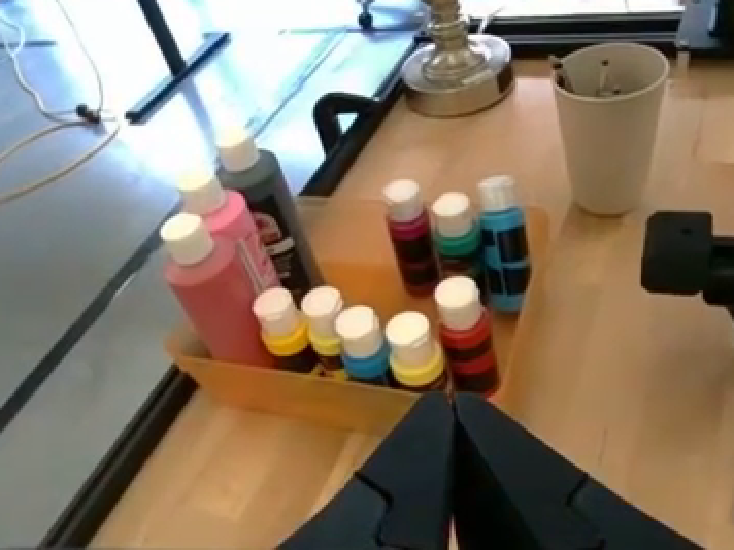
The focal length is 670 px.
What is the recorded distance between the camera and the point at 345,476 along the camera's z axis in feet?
1.480

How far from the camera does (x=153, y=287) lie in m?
2.050

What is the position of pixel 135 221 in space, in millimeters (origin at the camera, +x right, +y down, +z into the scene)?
(-802, -184, 2338)

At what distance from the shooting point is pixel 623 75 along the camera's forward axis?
53.6cm

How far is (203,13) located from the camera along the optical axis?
3612 millimetres

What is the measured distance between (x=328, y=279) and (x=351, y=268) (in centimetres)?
2.3

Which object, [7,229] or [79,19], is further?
[79,19]

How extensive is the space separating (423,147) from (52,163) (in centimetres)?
248.8

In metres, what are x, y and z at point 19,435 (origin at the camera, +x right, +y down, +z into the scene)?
(-0.903, 0.419, 1.731)

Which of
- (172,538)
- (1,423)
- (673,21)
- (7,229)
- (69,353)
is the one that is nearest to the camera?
(172,538)

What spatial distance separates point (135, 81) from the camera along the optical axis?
124.43 inches

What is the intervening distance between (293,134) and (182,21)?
1530 millimetres

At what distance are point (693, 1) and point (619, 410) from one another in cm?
54.2

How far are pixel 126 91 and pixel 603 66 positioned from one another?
9.606 ft

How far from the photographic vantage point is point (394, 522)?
6.3 centimetres

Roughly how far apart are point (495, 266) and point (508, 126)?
0.270m

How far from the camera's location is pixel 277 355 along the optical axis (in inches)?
18.03

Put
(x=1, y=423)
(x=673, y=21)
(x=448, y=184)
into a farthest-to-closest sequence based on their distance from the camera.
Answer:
(x=1, y=423), (x=673, y=21), (x=448, y=184)

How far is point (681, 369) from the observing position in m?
0.448

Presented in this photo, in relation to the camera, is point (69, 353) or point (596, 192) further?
point (69, 353)

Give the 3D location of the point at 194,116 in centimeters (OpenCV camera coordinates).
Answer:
(-71.1, -65.5, 280.8)

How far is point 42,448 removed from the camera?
167.8 cm

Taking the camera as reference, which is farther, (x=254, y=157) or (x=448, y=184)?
(x=448, y=184)
